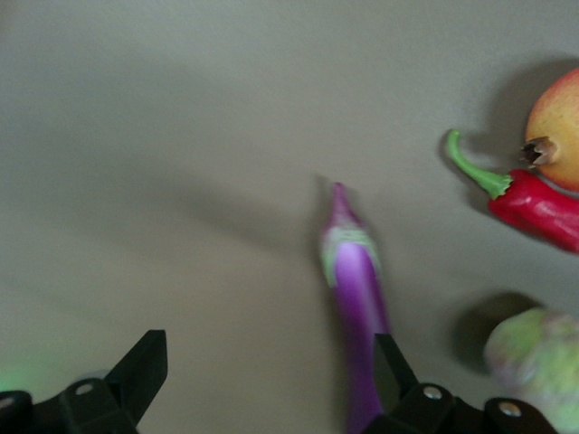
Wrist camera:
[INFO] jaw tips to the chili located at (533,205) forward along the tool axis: 5.5cm
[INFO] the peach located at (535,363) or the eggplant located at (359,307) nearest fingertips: the eggplant
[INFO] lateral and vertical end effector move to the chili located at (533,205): 15.8cm right, 6.7cm up
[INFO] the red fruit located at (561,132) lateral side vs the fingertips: right
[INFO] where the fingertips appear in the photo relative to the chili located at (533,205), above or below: below
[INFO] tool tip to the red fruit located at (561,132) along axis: 3.2cm
